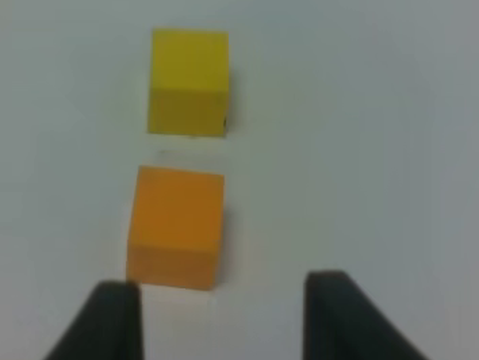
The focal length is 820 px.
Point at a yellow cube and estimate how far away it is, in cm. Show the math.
Pixel: (188, 81)
Opposite edges: (187, 134), (192, 30)
Apparent size = √((192 - 187)² + (134 - 30)²) = 104 px
True size ≈ 5.5 cm
Distance = focal length × true size / apparent size = 820 × 5.5 / 104 = 43.4 cm
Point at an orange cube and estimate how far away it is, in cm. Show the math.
Pixel: (175, 226)
Opposite edges: (170, 286), (181, 171)
Apparent size = √((181 - 170)² + (286 - 171)²) = 116 px
True size ≈ 5.4 cm
Distance = focal length × true size / apparent size = 820 × 5.4 / 116 = 38.2 cm
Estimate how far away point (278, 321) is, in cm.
38.2
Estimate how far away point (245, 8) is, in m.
0.51
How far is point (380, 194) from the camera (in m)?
0.43
